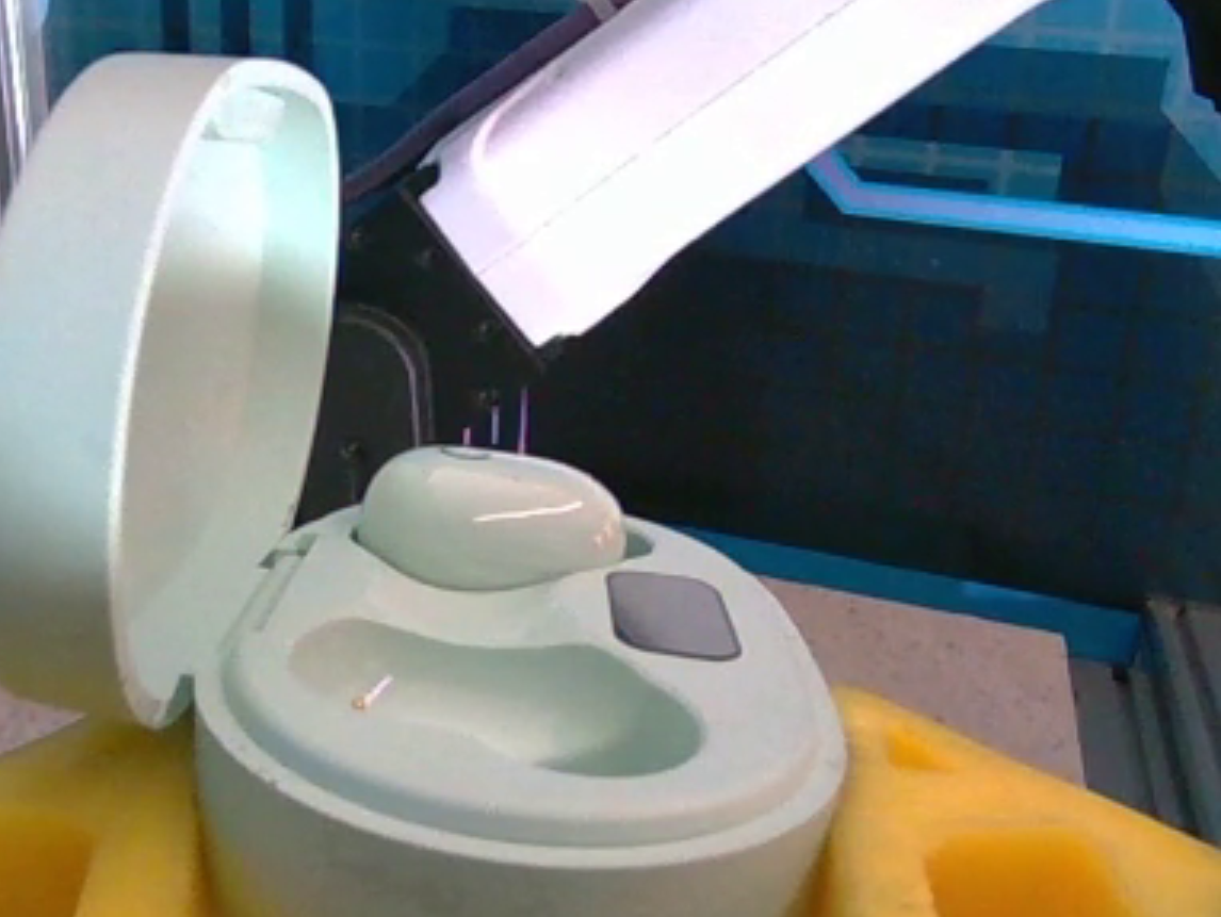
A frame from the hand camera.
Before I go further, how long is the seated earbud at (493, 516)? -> 0.8 inches
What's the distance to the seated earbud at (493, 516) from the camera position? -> 3.6 inches
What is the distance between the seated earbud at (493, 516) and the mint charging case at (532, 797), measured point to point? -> 1.3 inches
